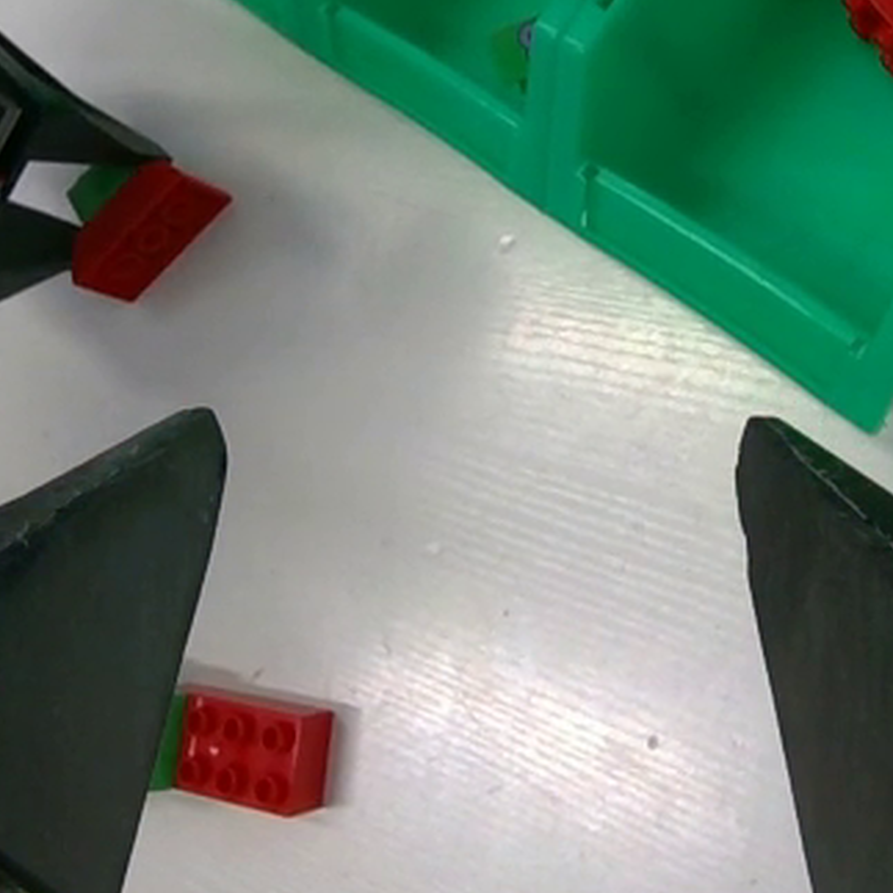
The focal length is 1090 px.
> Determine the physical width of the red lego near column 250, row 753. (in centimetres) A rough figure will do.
Roughly 3 cm.
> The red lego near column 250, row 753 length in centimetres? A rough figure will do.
Roughly 5 cm.
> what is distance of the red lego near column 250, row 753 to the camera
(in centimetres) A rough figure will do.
Roughly 35 cm.
